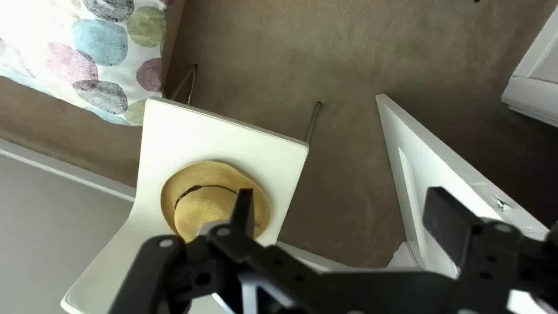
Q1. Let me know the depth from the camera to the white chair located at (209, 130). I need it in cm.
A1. The camera is 81.0 cm from the white chair located at (209, 130).

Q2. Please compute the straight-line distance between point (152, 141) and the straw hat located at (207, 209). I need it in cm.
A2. 23.4 cm

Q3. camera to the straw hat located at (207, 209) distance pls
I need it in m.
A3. 0.794 m from the camera.

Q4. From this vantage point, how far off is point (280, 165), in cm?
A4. Somewhere near 83.4 cm.

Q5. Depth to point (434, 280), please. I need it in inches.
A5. 3.6 in or so.

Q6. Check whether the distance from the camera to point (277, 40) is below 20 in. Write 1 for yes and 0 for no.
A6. 0

